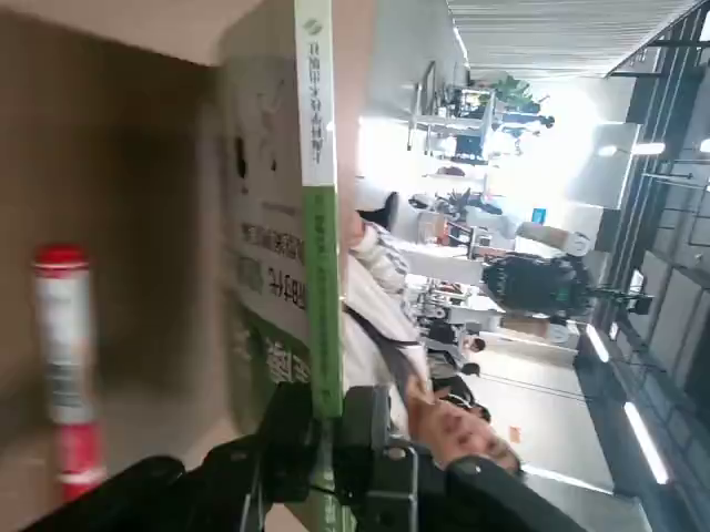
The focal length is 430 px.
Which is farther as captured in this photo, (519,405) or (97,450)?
(519,405)

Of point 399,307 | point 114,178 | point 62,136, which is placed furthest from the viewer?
point 399,307

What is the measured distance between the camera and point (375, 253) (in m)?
1.001

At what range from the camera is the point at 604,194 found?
6.296 meters

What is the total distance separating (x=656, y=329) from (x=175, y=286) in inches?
248.39

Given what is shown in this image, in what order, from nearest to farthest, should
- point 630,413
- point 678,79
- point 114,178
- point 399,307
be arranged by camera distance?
point 114,178 → point 399,307 → point 630,413 → point 678,79

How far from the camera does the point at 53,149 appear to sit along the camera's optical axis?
169 mm

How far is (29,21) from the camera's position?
0.505 ft

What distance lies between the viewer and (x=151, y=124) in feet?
0.701

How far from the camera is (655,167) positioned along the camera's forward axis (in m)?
5.873

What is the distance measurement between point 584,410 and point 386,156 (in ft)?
15.931

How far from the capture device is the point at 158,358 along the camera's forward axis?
0.809 ft

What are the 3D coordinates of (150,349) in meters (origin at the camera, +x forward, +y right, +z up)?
(0.239, -0.117, -0.044)

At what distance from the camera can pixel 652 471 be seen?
12.814 feet

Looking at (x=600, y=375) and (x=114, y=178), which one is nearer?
(x=114, y=178)

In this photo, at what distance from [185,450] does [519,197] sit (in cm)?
683.8

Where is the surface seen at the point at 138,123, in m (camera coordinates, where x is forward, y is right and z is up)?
(0.205, -0.106, 0.071)

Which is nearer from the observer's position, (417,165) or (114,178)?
(114,178)

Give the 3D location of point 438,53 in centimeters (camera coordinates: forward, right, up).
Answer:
(471.2, 88.7, 239.9)

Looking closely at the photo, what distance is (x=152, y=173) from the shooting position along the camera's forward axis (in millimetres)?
220

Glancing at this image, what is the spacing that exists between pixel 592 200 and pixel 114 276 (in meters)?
7.193

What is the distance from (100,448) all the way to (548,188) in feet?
23.016

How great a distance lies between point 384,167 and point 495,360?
4.539 meters
